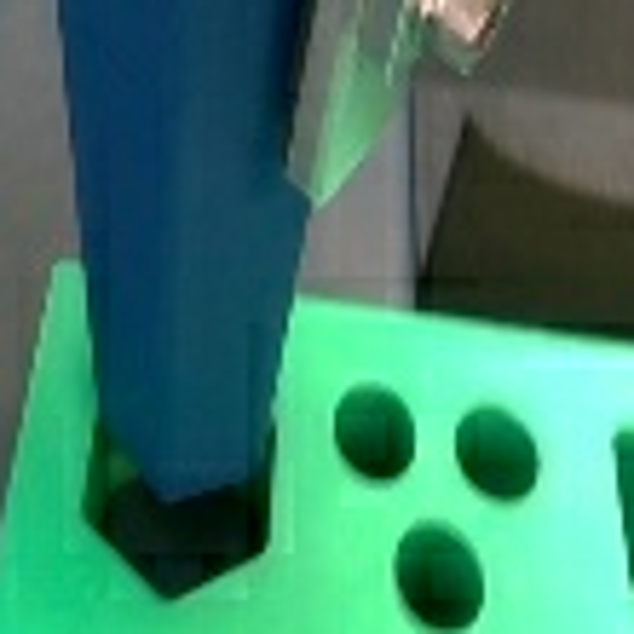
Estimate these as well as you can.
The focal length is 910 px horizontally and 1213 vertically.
> camera to the surface at 579,573 longer than camera to the surface at 95,262?
A: No
B: Yes
B
> farther from camera: the surface at 227,608 or the surface at 440,268?
A: the surface at 227,608
B: the surface at 440,268
B
> Estimate depth: the surface at 129,435.
A: 46.2 centimetres
B: 22.4 centimetres
C: 10.9 centimetres
B
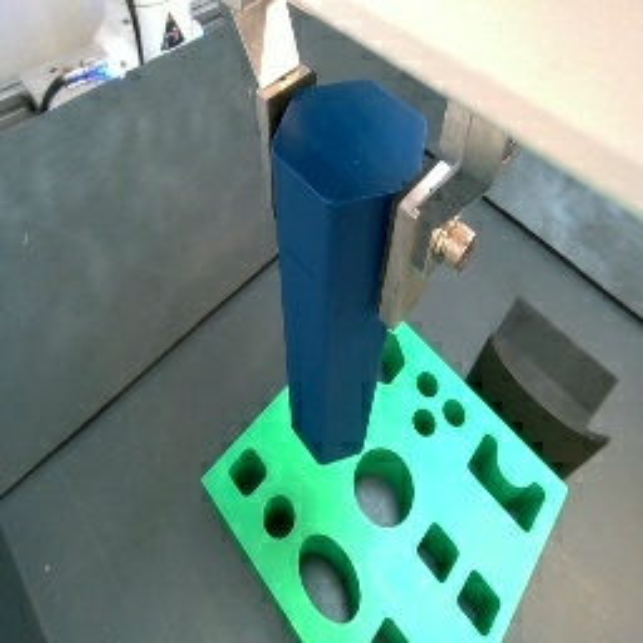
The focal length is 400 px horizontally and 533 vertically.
> camera to the surface at 84,342 longer than camera to the surface at 465,28?
A: Yes
B: No
A
> farther from camera: the surface at 31,222 or the surface at 111,282?
A: the surface at 111,282
B: the surface at 31,222
A
> Estimate depth: the surface at 21,48.
A: 26.8 centimetres
B: 58.7 centimetres
B
